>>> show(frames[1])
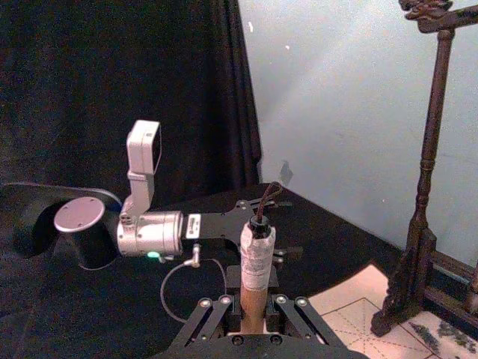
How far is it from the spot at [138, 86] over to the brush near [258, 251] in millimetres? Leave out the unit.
815
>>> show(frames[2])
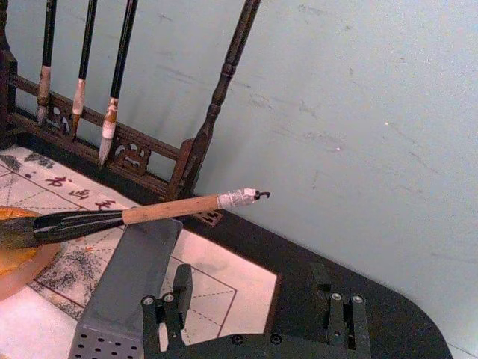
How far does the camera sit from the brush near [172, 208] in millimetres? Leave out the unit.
248
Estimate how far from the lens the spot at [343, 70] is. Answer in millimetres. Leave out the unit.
350
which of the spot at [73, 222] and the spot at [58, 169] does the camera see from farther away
spot at [58, 169]
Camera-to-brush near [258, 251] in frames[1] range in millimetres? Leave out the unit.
114
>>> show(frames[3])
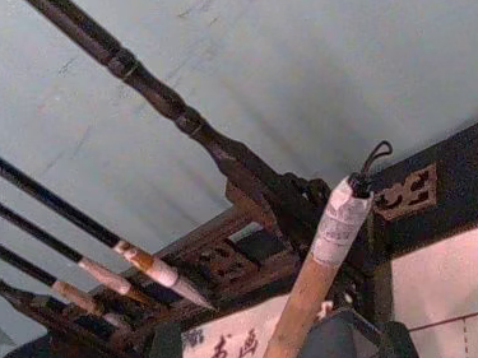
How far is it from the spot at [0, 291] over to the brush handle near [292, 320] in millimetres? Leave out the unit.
284
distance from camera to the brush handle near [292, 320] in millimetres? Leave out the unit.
204
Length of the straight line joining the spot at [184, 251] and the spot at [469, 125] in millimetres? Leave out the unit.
216
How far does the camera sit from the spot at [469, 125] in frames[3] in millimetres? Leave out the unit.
347
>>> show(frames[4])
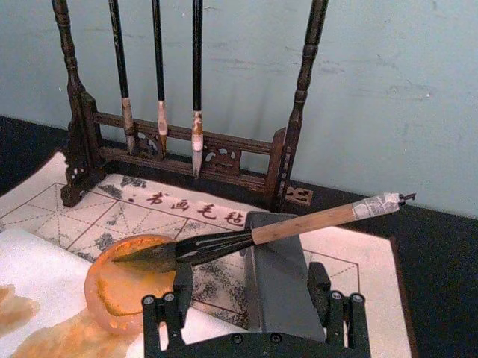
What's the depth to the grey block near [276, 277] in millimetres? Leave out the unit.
224
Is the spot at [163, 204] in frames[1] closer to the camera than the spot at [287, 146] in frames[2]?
no
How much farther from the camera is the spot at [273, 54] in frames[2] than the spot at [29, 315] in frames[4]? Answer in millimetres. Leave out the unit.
117
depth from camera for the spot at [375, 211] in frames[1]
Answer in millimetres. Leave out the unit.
560
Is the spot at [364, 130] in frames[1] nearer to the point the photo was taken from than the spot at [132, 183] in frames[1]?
no
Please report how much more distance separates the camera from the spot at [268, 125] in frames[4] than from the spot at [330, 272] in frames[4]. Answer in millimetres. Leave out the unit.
121
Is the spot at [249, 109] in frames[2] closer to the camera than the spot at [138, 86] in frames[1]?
yes
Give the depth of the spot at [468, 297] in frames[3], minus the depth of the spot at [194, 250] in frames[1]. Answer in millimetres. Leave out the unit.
-103
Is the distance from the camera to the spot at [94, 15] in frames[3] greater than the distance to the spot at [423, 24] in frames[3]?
yes
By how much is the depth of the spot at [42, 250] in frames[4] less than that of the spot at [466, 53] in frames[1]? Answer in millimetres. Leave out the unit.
67
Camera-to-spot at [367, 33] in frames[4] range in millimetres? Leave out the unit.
333
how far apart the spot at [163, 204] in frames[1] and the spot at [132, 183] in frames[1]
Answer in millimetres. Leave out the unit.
625
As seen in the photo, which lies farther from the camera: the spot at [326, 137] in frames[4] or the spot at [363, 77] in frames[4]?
spot at [326, 137] in frames[4]
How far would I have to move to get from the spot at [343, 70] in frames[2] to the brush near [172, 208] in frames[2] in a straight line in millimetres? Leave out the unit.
260
